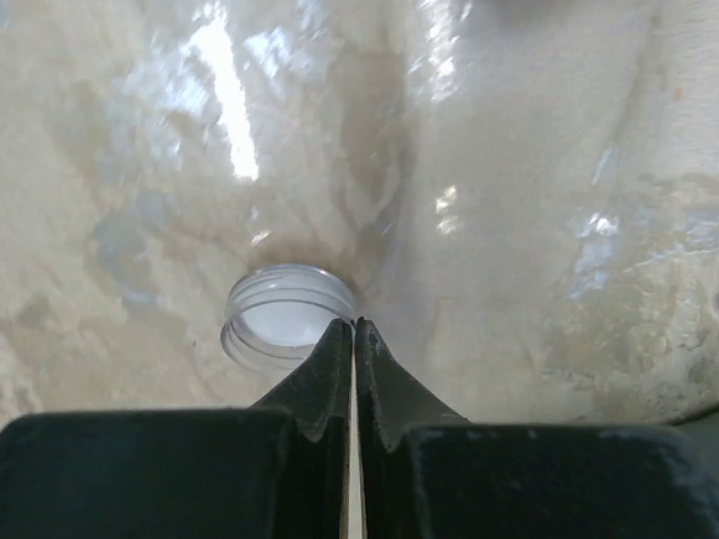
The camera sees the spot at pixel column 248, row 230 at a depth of 0.147m.
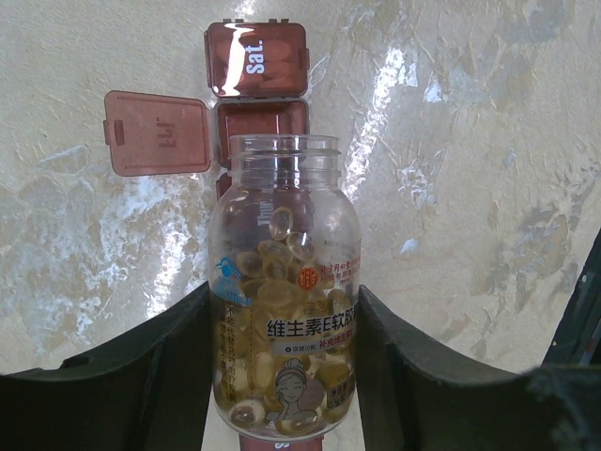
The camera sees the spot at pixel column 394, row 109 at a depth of 0.177m.
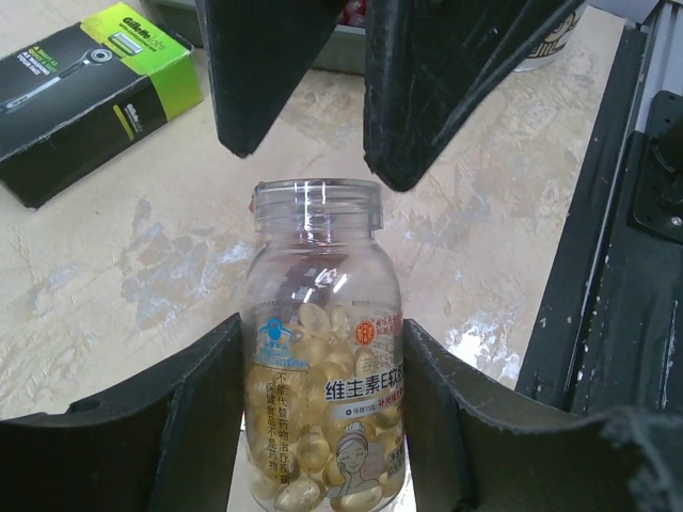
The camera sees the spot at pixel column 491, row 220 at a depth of 0.375m.
